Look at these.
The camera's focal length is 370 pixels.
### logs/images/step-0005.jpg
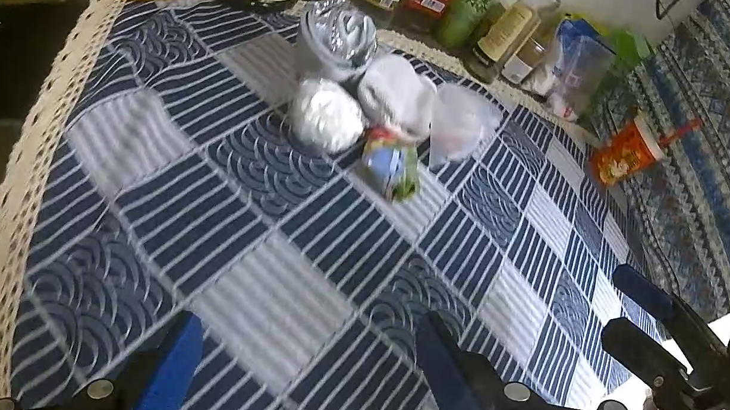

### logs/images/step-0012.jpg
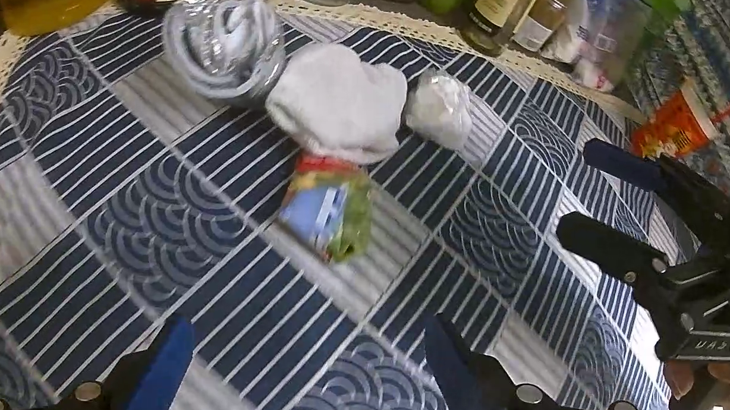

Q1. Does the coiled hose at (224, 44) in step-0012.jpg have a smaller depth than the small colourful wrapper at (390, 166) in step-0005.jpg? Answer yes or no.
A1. yes

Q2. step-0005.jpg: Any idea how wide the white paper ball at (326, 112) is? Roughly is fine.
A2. about 6 centimetres

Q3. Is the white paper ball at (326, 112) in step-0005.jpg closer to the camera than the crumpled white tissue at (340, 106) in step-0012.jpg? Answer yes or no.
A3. no

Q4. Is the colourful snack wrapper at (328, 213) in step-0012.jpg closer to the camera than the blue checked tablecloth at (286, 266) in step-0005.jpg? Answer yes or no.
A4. yes

